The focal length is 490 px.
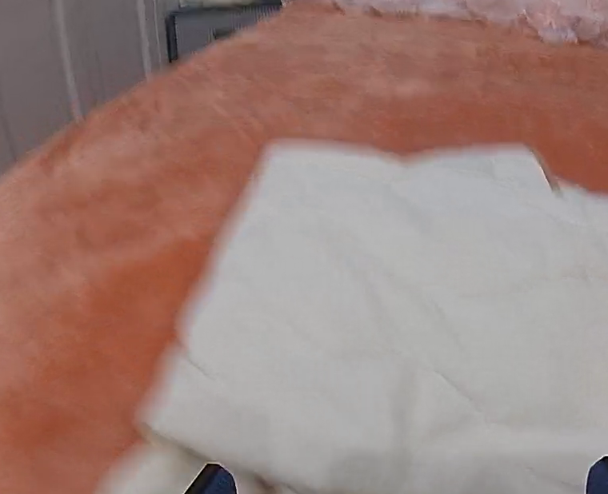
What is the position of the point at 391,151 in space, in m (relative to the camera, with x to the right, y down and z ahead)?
(0.072, -0.083, 0.412)

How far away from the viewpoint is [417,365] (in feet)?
0.617

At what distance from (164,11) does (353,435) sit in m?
1.782

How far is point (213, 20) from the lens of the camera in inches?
61.22

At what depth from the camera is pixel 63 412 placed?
204 millimetres

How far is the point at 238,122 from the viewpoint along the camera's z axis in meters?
0.479

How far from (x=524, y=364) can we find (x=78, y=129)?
51.1 cm

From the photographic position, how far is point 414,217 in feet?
0.874

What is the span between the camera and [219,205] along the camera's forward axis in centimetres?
34.5

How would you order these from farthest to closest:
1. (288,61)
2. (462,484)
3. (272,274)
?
(288,61)
(272,274)
(462,484)

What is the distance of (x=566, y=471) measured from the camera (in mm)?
143

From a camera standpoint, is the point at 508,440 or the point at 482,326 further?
the point at 482,326

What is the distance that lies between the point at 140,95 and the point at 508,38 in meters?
0.745

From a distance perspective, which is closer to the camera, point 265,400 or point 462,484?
point 462,484

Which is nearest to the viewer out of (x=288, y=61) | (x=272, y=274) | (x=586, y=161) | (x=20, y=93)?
(x=272, y=274)

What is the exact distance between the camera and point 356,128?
0.457m

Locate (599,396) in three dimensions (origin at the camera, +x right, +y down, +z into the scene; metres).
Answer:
(0.120, 0.059, 0.168)

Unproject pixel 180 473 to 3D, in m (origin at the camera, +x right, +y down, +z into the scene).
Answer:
(-0.045, 0.075, 0.152)

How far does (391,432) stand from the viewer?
16.4 cm

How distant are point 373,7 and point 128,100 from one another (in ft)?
2.416

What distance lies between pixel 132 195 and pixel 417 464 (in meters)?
0.298

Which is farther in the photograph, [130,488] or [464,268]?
[464,268]

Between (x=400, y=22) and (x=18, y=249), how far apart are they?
0.912 meters
